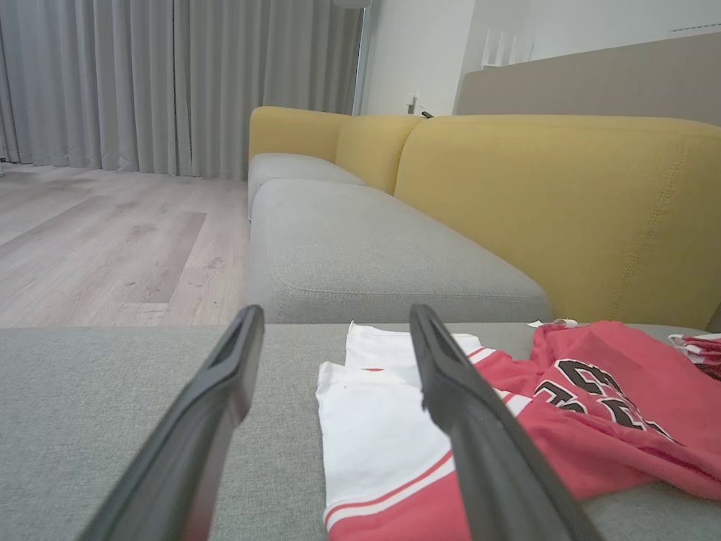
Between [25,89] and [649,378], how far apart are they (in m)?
4.056

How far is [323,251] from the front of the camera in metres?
0.678

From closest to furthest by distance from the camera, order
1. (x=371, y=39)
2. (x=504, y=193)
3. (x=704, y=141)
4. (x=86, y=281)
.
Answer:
(x=704, y=141) < (x=504, y=193) < (x=86, y=281) < (x=371, y=39)

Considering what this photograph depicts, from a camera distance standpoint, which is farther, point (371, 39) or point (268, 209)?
point (371, 39)

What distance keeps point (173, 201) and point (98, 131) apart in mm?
1406

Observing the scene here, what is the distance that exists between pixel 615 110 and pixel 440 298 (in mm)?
818

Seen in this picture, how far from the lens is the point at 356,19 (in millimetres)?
3253

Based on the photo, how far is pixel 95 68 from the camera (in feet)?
9.187

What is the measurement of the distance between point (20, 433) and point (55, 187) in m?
2.818

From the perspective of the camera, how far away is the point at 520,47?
1.751 meters

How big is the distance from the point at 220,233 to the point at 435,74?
1.401 meters

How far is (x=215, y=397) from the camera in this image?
70 mm

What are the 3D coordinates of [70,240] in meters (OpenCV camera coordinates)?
(-1.219, -0.128, 1.446)

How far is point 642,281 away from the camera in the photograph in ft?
2.207

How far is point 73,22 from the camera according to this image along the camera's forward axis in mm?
2656

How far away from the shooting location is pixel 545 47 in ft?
5.339

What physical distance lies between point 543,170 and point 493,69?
92.3 centimetres

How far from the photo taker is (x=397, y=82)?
8.106 ft

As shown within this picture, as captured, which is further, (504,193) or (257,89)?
(257,89)

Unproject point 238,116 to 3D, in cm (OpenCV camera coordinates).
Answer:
(-108.4, -137.2, 323.2)

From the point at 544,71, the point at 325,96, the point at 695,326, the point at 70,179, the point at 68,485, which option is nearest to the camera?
the point at 68,485

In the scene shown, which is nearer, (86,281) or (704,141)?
(704,141)

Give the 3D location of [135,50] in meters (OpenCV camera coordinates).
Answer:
(-1.806, -1.775, 2.839)
